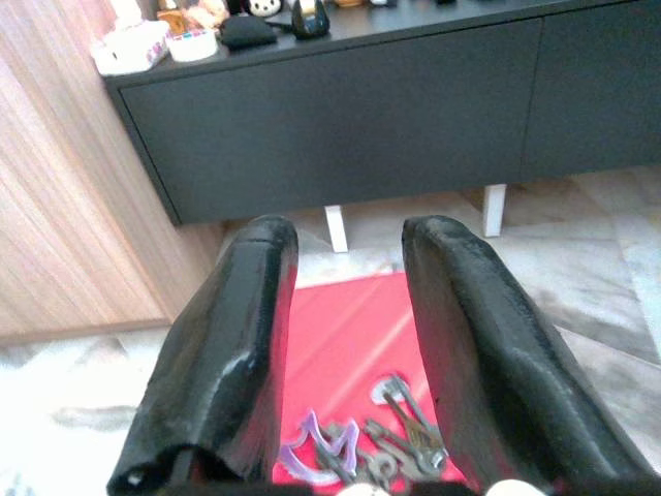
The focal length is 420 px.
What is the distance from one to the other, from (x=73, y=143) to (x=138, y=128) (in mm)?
160

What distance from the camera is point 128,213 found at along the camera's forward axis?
2.664 feet

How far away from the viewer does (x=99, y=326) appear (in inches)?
37.68

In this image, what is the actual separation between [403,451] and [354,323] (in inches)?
5.01

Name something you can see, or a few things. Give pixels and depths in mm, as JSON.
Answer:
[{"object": "keys", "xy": [397, 452], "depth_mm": 272}]

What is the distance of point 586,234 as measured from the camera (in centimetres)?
103.8

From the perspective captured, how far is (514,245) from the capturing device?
1052mm

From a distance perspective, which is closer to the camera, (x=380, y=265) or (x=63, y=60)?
(x=63, y=60)

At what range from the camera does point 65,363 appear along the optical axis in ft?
3.282

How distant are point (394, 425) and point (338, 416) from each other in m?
0.041

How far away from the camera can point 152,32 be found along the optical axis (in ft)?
2.594

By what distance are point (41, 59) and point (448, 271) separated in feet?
2.600

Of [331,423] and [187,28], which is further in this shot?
[187,28]

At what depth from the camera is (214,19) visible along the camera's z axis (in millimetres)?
893

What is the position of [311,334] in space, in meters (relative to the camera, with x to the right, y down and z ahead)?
(-0.014, 0.083, 0.380)

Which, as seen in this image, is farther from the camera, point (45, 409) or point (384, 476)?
point (45, 409)

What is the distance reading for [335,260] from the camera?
1.133 m

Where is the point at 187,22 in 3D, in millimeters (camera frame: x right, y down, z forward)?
(-303, -480, 897)
